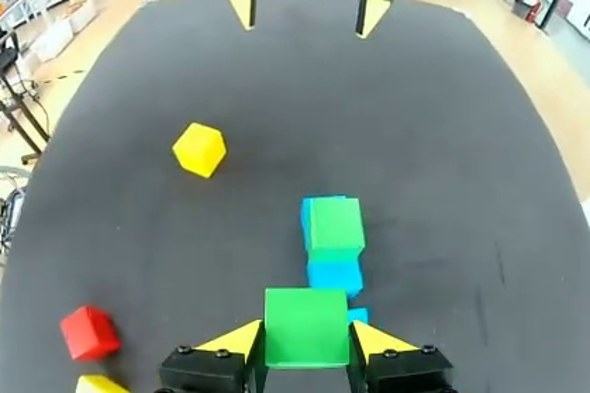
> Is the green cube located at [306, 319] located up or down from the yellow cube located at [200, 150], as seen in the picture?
down
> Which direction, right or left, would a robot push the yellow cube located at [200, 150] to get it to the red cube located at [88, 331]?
left
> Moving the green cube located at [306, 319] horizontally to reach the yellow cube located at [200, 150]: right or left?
left
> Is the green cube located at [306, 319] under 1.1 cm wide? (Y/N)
N
